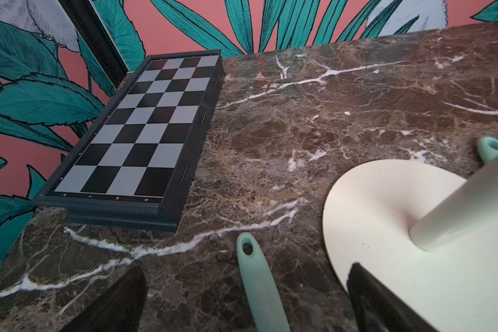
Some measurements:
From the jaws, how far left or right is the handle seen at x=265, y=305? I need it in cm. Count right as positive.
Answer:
1.3
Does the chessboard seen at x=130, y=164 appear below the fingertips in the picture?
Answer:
no
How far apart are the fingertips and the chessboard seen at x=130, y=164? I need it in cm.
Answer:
15.4
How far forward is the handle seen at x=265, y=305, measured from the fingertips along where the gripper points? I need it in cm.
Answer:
1.8
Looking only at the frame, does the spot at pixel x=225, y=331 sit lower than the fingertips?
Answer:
yes
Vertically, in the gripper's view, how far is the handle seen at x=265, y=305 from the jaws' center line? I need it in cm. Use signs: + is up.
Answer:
-5.2
